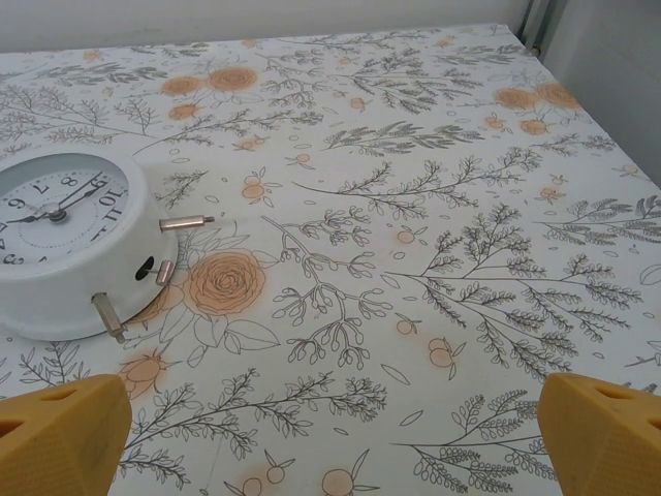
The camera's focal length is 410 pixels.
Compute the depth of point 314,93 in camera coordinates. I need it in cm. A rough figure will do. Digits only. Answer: 32
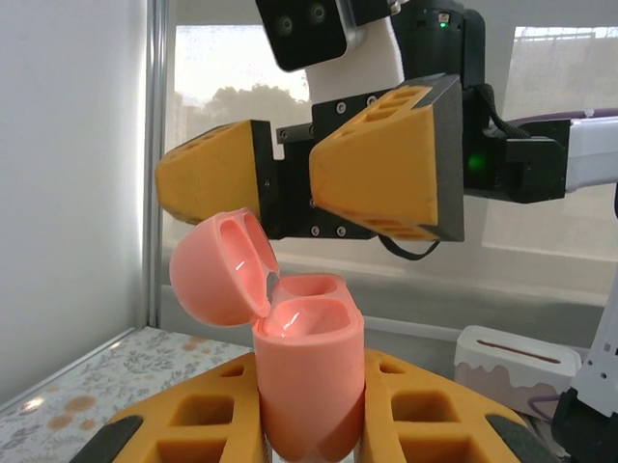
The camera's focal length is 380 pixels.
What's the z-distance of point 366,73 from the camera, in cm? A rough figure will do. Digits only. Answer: 18
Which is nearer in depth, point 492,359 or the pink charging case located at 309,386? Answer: pink charging case located at 309,386
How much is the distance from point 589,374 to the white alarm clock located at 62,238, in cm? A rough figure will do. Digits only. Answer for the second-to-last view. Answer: 23
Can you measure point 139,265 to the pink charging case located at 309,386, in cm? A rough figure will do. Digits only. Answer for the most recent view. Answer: 88
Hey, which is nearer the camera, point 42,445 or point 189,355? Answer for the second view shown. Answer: point 42,445
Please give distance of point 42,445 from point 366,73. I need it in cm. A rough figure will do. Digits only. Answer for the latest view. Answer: 59
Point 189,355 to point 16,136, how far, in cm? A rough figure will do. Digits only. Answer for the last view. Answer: 46
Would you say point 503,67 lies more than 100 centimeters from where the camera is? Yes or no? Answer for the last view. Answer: No.
